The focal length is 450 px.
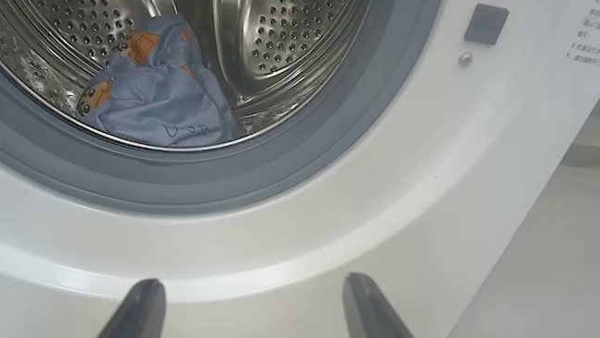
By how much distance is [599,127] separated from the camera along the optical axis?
140.9cm

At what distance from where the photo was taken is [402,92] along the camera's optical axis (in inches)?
12.09

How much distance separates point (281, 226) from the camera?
351mm

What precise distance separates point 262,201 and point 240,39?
32.3 centimetres

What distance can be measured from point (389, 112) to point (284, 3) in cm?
33.1

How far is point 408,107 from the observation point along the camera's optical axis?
31.3 centimetres

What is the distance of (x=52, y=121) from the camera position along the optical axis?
1.089 feet

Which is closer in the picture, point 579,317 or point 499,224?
point 499,224

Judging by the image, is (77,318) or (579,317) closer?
(77,318)

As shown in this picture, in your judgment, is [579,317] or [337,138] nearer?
[337,138]

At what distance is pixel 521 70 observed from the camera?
0.298 m

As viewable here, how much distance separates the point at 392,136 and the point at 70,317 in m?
0.289

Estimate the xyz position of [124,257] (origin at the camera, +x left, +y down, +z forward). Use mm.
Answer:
(138, 70, 343)

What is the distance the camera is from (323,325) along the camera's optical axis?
1.320 ft

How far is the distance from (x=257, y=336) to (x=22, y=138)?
0.251m

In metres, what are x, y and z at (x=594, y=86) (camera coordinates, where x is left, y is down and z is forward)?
(-0.189, -0.052, 0.304)

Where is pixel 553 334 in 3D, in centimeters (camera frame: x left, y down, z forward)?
(-40.5, 26.5, 72.1)

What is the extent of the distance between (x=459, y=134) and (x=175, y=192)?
0.204 m

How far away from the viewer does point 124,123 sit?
403 mm

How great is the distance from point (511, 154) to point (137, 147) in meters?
0.290

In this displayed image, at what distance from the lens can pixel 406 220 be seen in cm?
34.5
